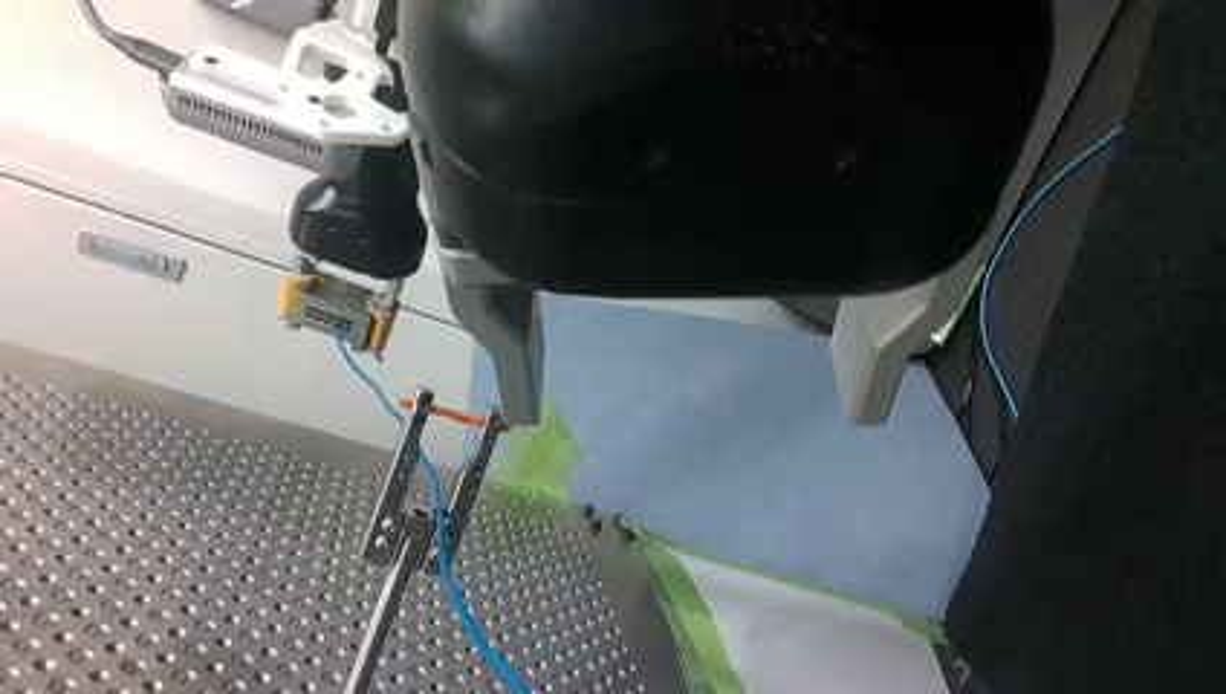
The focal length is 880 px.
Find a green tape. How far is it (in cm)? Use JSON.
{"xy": [542, 455], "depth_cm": 76.9}
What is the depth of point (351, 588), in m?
0.487
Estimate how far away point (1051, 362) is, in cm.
81.1
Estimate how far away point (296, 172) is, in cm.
130.8
